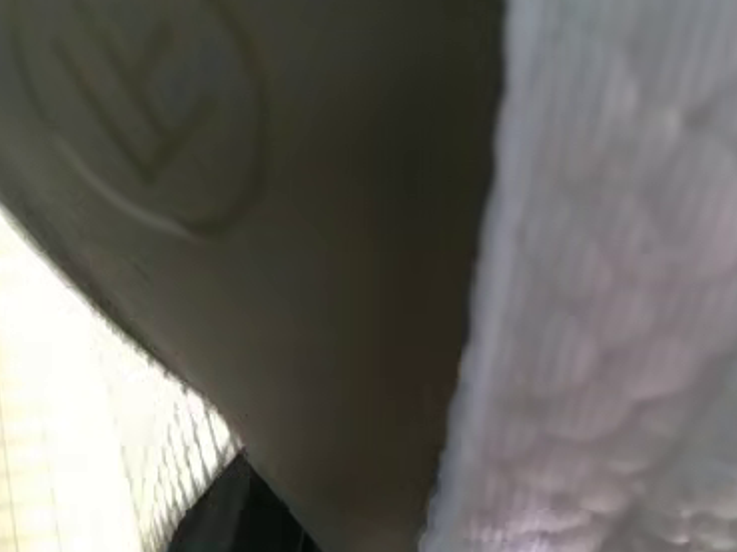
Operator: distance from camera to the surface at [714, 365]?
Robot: 2.4 inches.
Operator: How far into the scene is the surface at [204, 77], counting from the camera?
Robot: 2.4 inches.
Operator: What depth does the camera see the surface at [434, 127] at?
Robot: 2.2 inches.
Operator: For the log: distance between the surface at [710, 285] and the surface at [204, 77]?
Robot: 1.6 inches.
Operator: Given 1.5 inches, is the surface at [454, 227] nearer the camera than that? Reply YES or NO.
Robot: NO.
